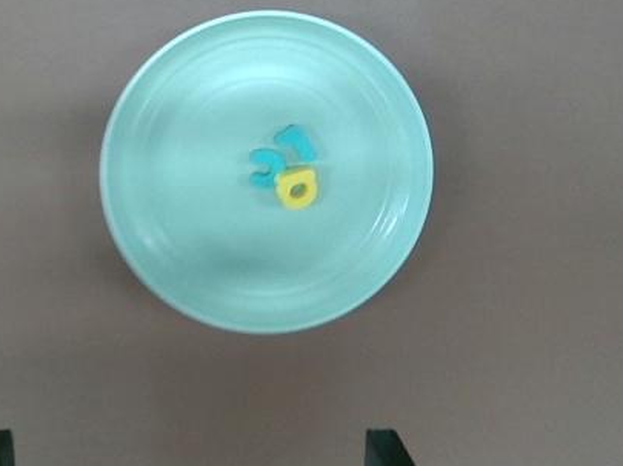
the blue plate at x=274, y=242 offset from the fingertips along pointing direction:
23 centimetres
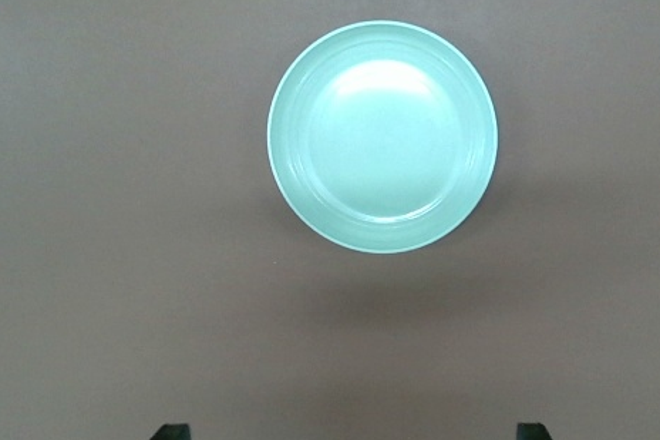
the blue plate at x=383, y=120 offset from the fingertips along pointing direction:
33 centimetres
